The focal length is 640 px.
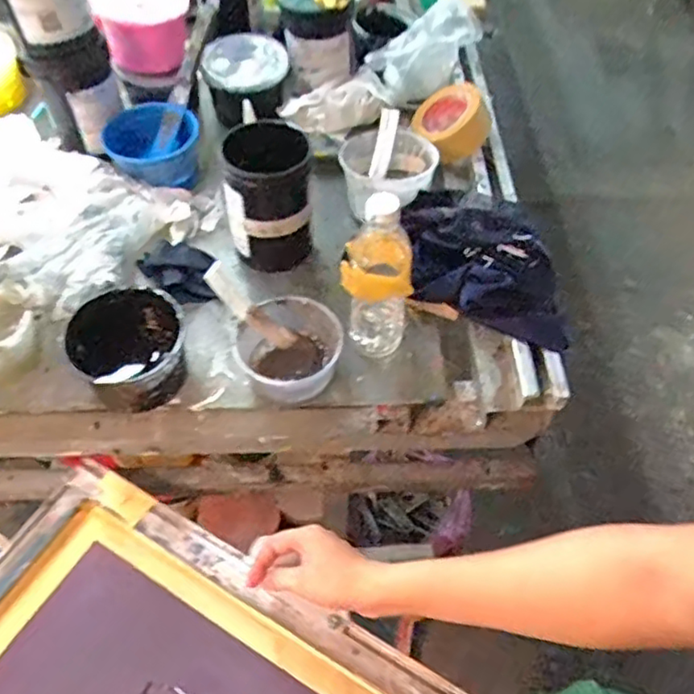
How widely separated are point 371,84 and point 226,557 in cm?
69.2

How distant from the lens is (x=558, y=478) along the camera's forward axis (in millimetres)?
1488

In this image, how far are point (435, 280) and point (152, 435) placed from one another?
378mm

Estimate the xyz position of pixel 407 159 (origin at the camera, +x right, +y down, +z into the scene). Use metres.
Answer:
(0.083, -0.254, 0.875)

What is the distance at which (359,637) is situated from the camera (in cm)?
62.3

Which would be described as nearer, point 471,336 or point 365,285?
point 365,285

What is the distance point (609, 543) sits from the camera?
1.500 feet

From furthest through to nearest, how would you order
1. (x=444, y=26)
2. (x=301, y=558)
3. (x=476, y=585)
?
(x=444, y=26)
(x=301, y=558)
(x=476, y=585)

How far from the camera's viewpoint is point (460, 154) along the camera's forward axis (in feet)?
2.958

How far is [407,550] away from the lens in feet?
3.347

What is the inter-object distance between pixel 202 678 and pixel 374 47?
0.896m

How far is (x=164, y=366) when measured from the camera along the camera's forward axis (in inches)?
26.01

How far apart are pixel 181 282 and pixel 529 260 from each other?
0.408 m

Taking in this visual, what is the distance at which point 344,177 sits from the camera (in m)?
0.842

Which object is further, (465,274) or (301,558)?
(465,274)

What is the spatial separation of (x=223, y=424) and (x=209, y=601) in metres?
0.194

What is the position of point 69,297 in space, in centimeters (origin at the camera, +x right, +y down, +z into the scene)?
(-31.6, -5.6, 73.4)

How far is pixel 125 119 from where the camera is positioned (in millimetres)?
854

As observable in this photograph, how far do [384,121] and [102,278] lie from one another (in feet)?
1.370

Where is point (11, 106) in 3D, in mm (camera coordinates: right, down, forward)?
(-514, -369, 988)

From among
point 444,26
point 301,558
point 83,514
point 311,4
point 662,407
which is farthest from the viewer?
point 662,407

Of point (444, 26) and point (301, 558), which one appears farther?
point (444, 26)

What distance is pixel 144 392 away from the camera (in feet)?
2.355
